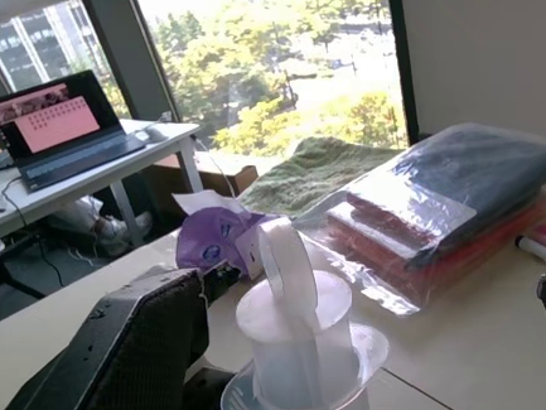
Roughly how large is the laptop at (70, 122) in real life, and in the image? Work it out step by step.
Real size ≈ 32.5 cm
Edge pixels: (7, 148), (110, 107)
Size in pixels = √((110 − 7)² + (148 − 107)²) = 111 px
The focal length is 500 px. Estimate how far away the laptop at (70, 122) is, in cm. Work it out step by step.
Distance from the camera = focal length × real size / size in pixels = 500 × 32.5 / 111 = 146.4 cm
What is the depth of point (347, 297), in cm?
19.4
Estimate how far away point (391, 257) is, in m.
0.531
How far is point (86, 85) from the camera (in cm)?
154.0
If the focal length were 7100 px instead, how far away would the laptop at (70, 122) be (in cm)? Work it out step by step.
Distance from the camera = focal length × real size / size in pixels = 7100 × 32.5 / 111 = 2078.8 cm
